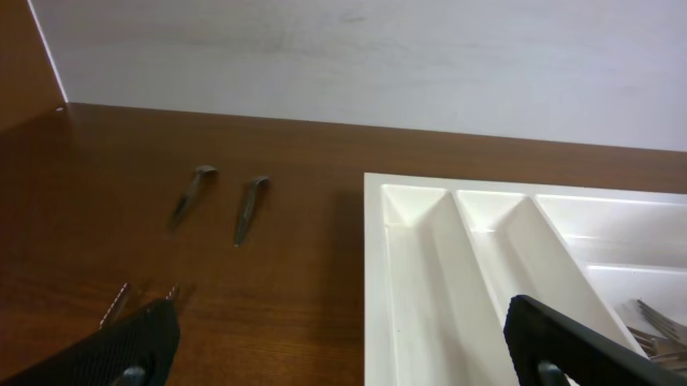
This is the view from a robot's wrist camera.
1. Looking at this frame, should the TCP go left to align with the fork at (671, 328)? Return a boolean.
false
2. how far till the fingertips are even with the fork at (671, 328)
Report lengths in centimetres.
13.6 cm
3. Up or down, and how much, to bring the fingers in line with the fork at (671, 328) in the wrist camera picture in centimetres?
down by 15.2 cm
